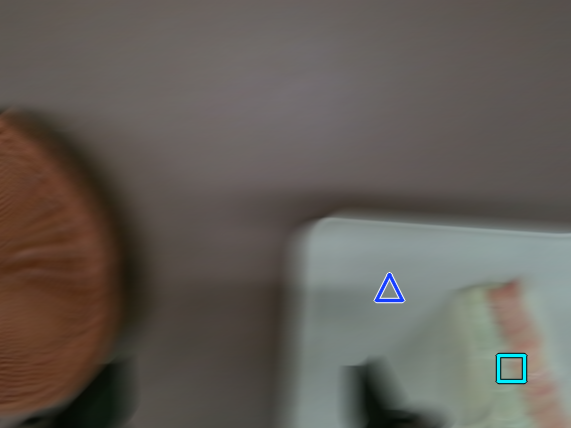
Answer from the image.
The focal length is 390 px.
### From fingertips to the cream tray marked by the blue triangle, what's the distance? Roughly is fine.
211 millimetres

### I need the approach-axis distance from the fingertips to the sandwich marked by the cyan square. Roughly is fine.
109 millimetres

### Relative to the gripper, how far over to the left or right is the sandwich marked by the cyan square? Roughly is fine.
190 millimetres right

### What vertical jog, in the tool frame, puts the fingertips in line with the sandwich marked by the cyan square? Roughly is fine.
58 millimetres down

